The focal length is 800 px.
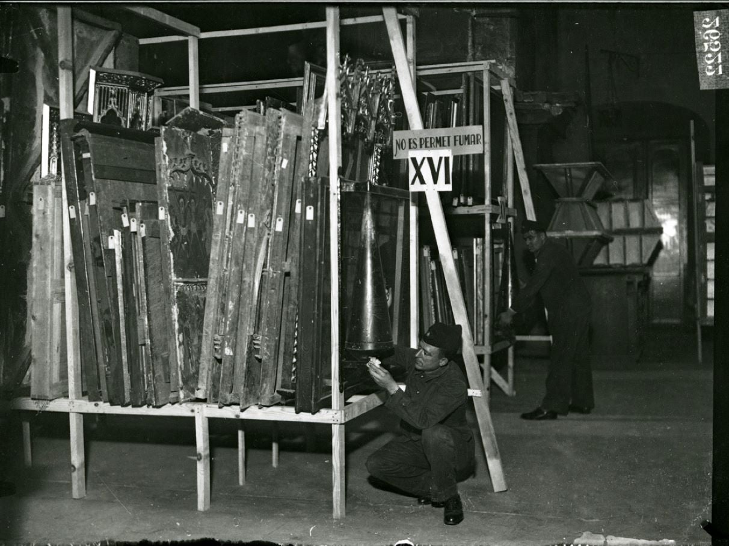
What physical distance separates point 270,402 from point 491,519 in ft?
4.61

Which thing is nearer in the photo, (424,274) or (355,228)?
(355,228)

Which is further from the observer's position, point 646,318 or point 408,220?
point 646,318

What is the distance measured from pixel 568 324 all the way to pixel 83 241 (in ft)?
15.3

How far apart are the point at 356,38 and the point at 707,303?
6543 mm

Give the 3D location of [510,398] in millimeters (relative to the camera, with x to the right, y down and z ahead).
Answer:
(1553, 1333, 8520)

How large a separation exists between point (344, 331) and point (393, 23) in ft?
5.96

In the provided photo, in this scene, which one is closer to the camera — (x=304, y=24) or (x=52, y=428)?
(x=304, y=24)

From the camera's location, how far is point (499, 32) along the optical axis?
424 inches

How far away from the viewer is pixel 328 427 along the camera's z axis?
7069mm

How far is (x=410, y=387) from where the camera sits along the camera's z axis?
16.0 ft

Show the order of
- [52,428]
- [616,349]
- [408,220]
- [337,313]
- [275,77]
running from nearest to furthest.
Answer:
[337,313]
[408,220]
[52,428]
[275,77]
[616,349]

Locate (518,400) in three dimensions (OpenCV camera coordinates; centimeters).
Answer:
(161, 134, 842)

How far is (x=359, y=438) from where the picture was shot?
6.72m

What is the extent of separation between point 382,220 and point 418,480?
162 cm

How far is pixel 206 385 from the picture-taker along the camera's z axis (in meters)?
4.72

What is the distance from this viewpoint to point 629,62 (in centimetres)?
1276

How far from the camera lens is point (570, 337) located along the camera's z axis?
7.62 meters

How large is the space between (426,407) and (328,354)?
67 centimetres

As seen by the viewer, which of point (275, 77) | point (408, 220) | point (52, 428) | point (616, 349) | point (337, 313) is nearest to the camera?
point (337, 313)

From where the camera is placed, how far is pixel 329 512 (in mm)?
4609

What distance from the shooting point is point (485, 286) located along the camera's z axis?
7.78m

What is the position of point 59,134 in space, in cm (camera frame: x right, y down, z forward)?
(-188, -85, 496)
